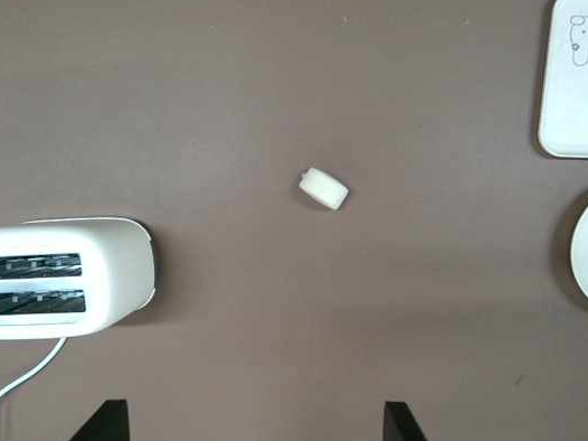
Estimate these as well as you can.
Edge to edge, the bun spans 4.0 cm.
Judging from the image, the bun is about 6.7 cm long.
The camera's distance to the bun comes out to 57.9 cm.
